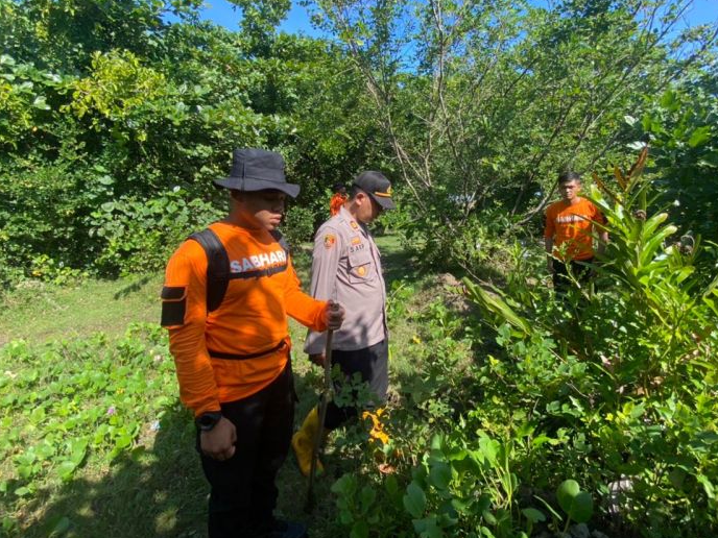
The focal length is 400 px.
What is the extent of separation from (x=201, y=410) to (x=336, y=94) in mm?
4860

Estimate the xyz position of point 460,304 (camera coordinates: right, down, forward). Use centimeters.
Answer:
(133, 47, 518)

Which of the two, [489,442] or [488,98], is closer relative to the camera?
[489,442]

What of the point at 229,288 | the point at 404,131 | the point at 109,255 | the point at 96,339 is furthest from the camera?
the point at 109,255

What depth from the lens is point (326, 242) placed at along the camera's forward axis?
8.02ft

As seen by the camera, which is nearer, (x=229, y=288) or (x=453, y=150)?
(x=229, y=288)

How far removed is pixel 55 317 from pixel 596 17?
25.1 ft

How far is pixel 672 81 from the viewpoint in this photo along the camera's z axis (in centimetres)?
410

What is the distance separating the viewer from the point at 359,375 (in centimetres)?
184

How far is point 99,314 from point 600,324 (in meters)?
6.09

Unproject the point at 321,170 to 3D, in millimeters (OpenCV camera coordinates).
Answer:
(-907, -2465, 10143)

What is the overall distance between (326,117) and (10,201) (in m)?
5.07

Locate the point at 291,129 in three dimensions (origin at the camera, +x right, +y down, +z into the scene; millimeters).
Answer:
(-1309, -2742, 8022)

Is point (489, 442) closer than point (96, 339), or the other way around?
point (489, 442)

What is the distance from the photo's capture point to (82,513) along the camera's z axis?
2484mm

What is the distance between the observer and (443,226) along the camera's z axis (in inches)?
234

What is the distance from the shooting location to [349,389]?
1836mm

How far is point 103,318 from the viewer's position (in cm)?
557

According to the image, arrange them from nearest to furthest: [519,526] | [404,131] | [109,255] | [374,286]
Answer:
[519,526] → [374,286] → [404,131] → [109,255]

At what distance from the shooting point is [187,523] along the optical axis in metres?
2.41

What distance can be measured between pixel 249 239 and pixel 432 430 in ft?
5.13

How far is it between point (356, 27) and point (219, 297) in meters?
3.93

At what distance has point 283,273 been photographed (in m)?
2.03
